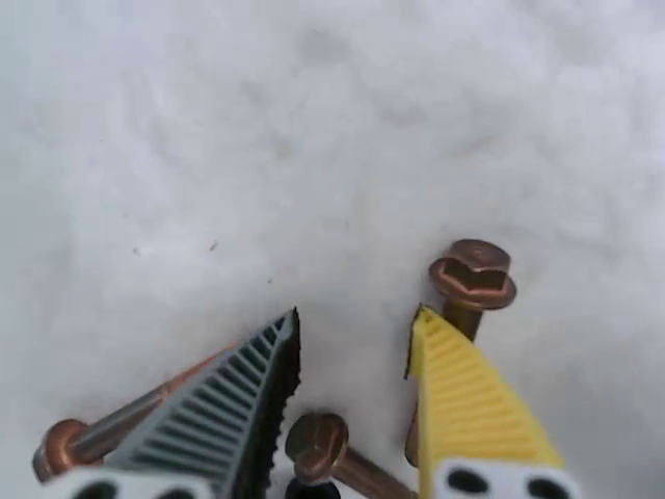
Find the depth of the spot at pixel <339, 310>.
Looks like 0.130 meters.
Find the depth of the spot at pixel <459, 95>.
Looks like 0.106 meters.
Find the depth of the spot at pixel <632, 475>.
Looks like 0.151 meters.
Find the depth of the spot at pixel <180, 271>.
Looks like 0.127 meters.
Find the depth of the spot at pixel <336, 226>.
Looks like 0.120 meters.
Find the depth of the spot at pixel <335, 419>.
Looks like 0.139 meters.
